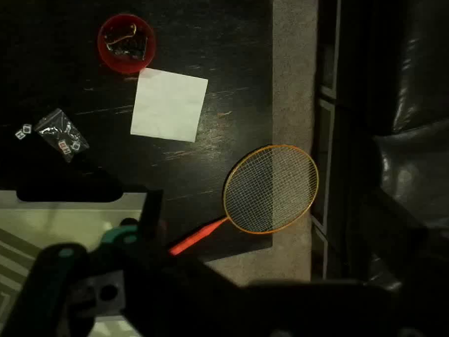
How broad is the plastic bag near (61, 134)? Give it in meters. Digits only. 0.073
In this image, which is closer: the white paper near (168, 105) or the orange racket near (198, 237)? white paper
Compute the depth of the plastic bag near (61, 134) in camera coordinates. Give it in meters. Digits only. 0.861
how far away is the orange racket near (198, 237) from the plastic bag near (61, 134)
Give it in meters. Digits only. 0.466
